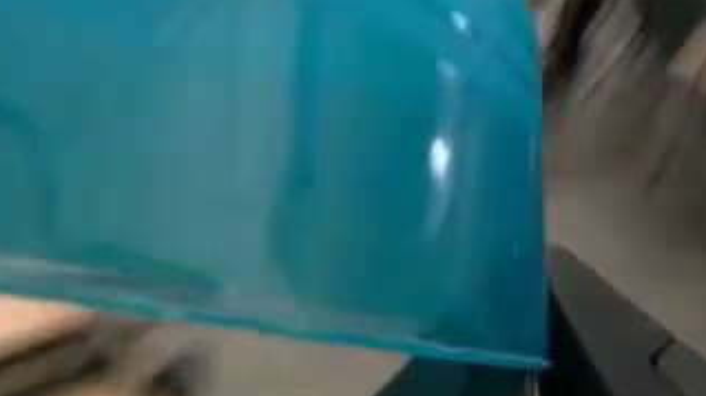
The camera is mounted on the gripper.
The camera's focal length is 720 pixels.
(1) the camera and the point at (1, 341) less than 150 centimetres apart? Reply YES or NO.
Solution: YES
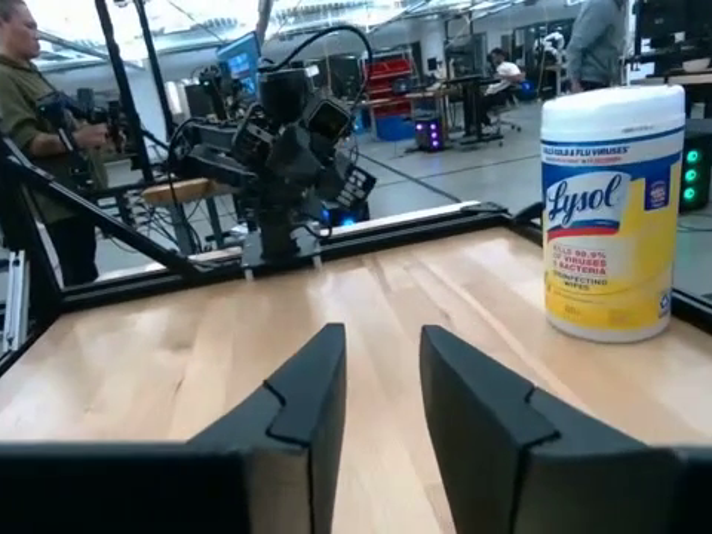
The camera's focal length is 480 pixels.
(2) the camera and the point at (335, 506) less than 10 centimetres apart? Reply YES or NO.
Solution: NO
